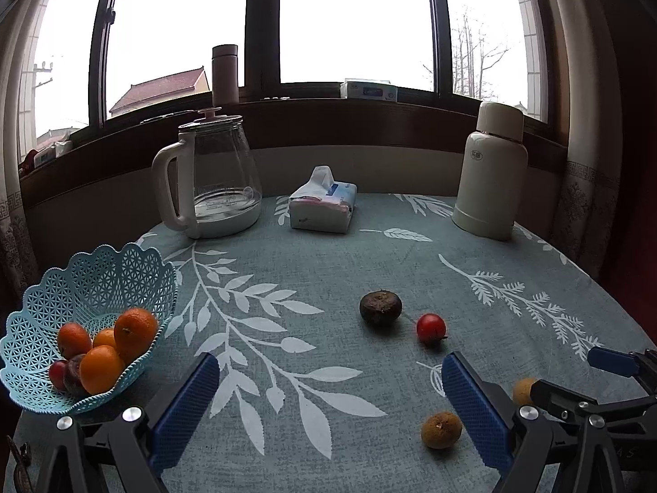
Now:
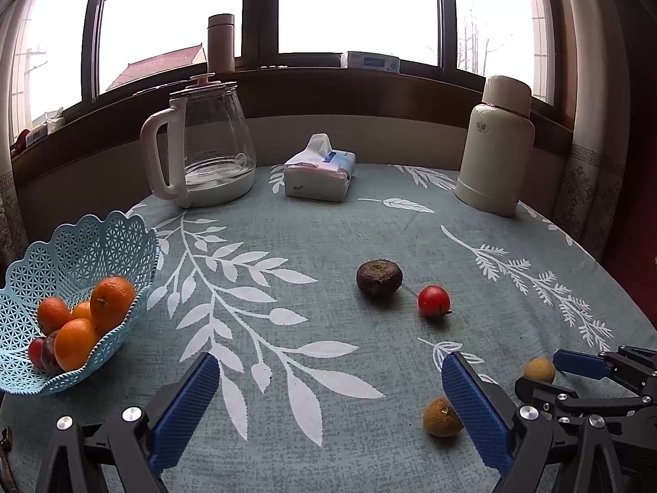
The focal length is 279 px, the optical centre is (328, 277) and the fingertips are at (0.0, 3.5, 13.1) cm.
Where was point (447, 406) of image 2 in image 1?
[441, 420]
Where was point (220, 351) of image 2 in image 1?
[237, 377]
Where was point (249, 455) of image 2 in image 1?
[266, 468]
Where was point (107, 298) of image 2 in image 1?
[132, 328]
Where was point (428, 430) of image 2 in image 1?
[425, 443]
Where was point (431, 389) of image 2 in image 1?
[428, 407]
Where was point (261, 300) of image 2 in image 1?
[273, 329]
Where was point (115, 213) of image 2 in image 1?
[131, 245]
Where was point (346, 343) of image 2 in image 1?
[351, 368]
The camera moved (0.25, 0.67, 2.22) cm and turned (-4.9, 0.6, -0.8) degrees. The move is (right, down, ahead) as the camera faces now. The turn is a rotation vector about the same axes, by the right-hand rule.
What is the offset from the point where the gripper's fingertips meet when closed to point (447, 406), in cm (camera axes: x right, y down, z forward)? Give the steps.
Match in image 1: (441, 420)
Lens distortion: too large to triangulate
Depth ≈ 13.5 cm
Right of the camera ≈ 6.7 cm
Down from the camera ≈ 7.2 cm
Offset = (right, down, depth) - fingertips = (6.7, 7.2, 13.5) - (0.0, 3.5, 13.1) = (6.7, 3.7, 0.4) cm
Between the fingers? no
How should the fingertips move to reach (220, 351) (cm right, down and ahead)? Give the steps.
Match in image 1: (237, 377)
Lens distortion: small
With the camera's turn undone = (237, 377) rotated by (4.9, -0.6, 0.8) degrees = (235, 350)
Parallax in x = 235 - 220 = 15 px
Pixels from centre = 235 - 328 = -93 px
Depth = (focal length × move right - pixels from centre × move ahead) / parallax = (279 × 0.25 - (-93) × 2.22) / 15 = (69.75 - (-206.46)) / 15 = 276.21 / 15 = 18.4 cm
Right of the camera ≈ -7.7 cm
Down from the camera ≈ 5.3 cm
Offset = (right, down, depth) - fingertips = (-7.7, 5.3, 18.4) - (0.0, 3.5, 13.1) = (-7.7, 1.8, 5.3) cm
Between the fingers? no
